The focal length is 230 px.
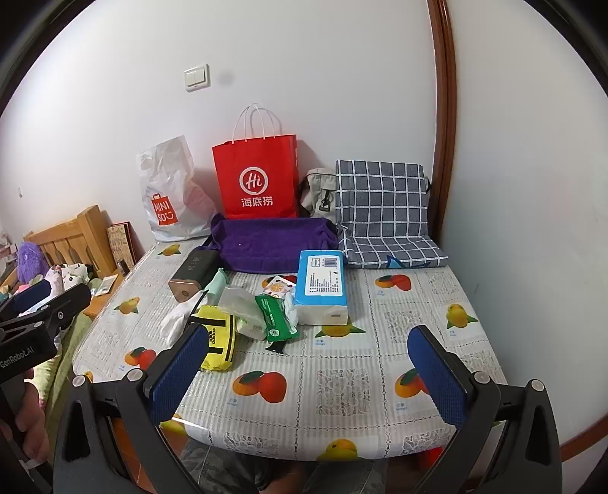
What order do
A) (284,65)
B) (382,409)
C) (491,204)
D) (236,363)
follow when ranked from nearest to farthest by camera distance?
(382,409)
(236,363)
(491,204)
(284,65)

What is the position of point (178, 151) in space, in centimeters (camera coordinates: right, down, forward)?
(-35.5, -28.9, 51.7)

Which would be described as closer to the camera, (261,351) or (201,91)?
(261,351)

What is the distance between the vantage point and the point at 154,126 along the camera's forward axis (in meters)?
0.612

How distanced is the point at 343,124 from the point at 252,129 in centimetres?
28.8

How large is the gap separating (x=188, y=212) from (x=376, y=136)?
0.625 metres

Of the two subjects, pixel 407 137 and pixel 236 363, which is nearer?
pixel 236 363

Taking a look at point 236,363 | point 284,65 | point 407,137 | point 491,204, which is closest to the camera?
point 236,363

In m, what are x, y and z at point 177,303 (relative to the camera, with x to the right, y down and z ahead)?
(-0.295, 0.100, 0.460)

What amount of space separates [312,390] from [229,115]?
0.767 m

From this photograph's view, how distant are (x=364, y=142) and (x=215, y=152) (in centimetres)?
46.1

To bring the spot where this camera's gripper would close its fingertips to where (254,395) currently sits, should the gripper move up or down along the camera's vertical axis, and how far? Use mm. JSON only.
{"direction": "down", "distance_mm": 166}

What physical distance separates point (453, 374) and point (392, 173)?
24.35 inches

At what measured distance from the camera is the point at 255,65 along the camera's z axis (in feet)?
1.728

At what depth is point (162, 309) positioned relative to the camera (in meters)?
0.439

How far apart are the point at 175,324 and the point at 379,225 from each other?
547 mm

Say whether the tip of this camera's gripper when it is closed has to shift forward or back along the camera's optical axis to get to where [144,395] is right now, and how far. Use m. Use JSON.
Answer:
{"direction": "back", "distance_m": 0.075}

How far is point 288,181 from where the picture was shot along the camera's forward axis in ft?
2.069

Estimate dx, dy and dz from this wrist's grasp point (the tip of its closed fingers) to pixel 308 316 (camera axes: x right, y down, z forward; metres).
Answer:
(-0.002, 0.063, 0.262)

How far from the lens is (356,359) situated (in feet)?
1.130

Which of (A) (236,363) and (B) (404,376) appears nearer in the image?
(B) (404,376)

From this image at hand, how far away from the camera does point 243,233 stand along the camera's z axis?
0.681m

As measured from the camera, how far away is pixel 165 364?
69 millimetres

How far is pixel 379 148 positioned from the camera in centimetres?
67.8

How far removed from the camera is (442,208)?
2.365ft

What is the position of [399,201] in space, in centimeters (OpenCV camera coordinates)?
(25.1, -15.8, 60.2)

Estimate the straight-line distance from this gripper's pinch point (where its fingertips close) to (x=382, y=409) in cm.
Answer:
24.7
